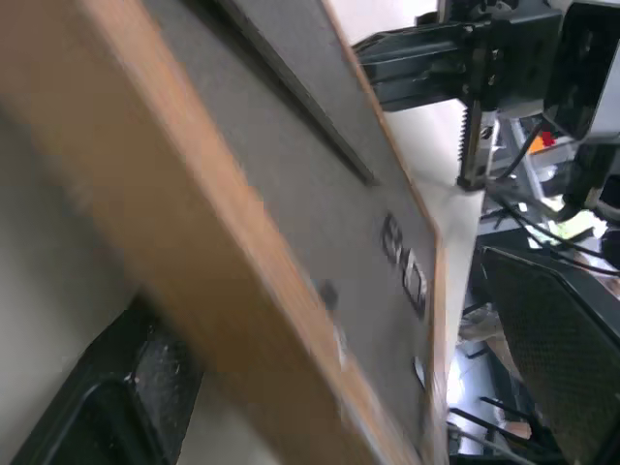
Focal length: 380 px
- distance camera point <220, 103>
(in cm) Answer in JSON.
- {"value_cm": 7.0}
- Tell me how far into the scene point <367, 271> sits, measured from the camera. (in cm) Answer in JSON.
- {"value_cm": 10.6}
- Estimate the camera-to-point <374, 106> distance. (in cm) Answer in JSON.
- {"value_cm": 14.2}
